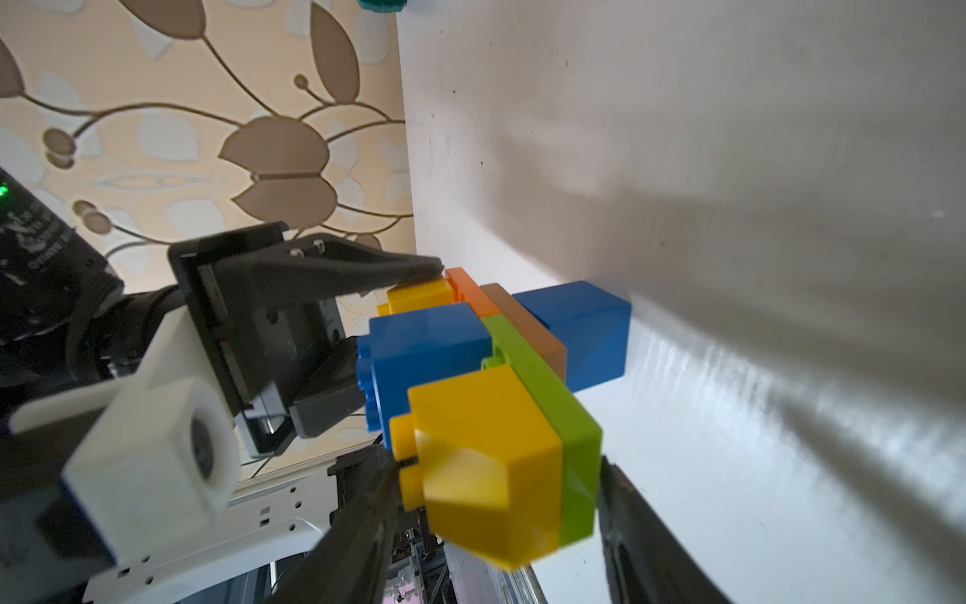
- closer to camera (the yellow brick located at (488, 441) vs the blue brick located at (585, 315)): The yellow brick
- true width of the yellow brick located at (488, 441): 34 mm
